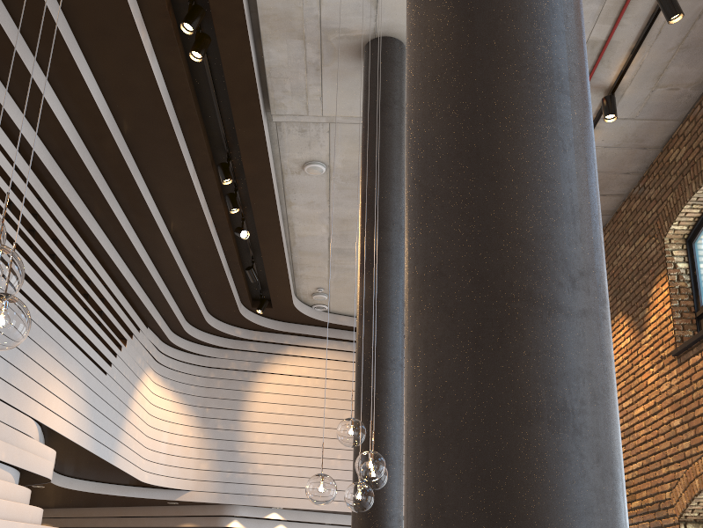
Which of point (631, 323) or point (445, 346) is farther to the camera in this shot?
point (631, 323)

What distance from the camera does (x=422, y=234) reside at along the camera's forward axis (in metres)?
1.46

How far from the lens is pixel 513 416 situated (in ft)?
4.03

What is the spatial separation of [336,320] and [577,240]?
12640 mm

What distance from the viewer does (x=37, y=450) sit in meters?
7.66

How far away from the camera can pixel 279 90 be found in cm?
776

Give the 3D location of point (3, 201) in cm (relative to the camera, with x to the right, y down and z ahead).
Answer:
(-326, -59, 717)

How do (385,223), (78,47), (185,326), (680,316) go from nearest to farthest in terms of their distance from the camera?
(385,223)
(78,47)
(680,316)
(185,326)

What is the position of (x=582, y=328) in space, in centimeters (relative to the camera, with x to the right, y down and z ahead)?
(39, 11, 132)

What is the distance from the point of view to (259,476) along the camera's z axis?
42.8ft

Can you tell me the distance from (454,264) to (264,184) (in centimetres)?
813

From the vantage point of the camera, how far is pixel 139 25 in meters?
6.63

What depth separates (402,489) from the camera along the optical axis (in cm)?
557

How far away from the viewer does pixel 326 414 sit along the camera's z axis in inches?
542

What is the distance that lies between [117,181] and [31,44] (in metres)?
2.30

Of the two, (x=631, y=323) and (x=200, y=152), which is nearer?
(x=200, y=152)

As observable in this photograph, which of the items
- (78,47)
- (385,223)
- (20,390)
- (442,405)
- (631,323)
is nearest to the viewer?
(442,405)

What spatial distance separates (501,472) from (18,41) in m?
6.31

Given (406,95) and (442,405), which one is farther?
(406,95)

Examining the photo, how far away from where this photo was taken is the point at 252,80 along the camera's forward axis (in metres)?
7.53

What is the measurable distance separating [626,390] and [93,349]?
21.4 ft

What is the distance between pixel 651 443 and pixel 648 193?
2.86 meters

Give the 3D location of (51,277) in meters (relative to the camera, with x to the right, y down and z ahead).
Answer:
(-3.15, 0.14, 8.01)
